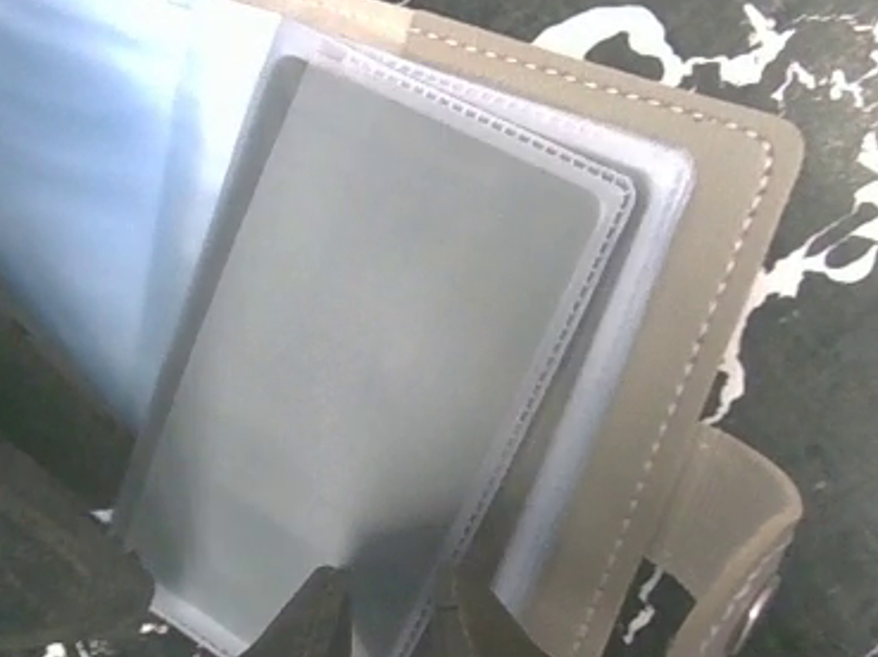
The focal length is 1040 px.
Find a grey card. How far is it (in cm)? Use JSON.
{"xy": [412, 239], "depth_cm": 14.4}
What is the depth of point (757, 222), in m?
0.133
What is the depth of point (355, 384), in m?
0.151
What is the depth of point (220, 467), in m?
0.164
